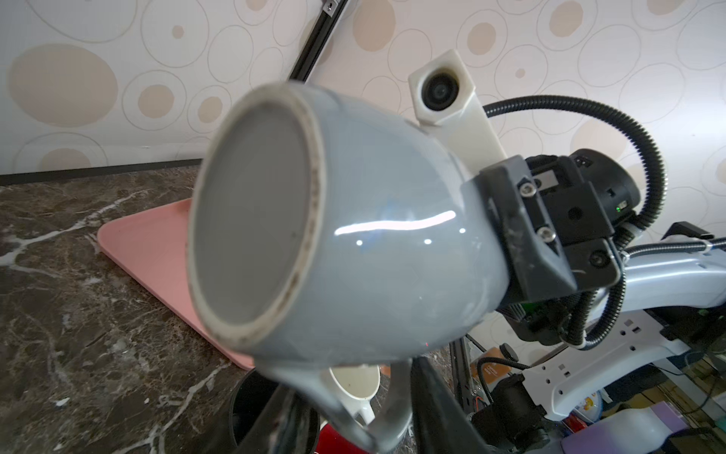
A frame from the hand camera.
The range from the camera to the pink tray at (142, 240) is 34.3 centimeters.
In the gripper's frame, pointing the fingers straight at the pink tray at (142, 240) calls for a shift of 29.1 centimeters to the left and 8.2 centimeters down.
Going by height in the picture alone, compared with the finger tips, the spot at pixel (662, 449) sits lower.
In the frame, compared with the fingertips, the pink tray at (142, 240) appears higher.
